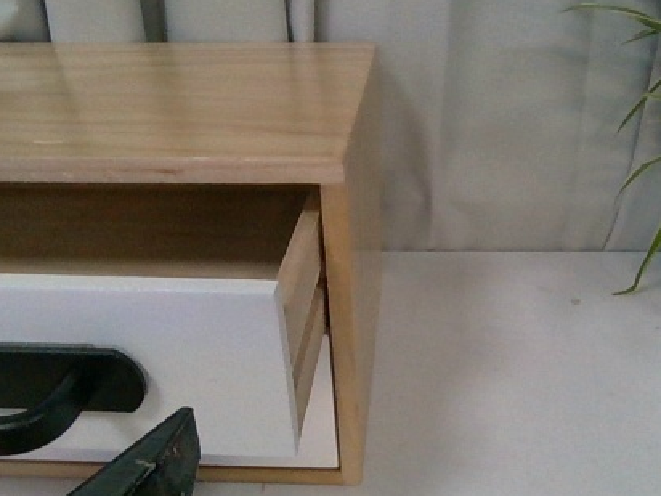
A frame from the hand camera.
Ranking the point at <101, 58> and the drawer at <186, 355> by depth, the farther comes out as the point at <101, 58>.
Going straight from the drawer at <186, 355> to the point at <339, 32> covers 14.6 inches.
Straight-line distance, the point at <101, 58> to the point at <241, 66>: 4.3 inches.
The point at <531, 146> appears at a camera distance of 22.5 inches.
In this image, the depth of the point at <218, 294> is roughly 8.6 inches.
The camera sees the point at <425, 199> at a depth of 23.9 inches.
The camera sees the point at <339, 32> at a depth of 20.9 inches.
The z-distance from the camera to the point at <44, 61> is 19.4 inches.
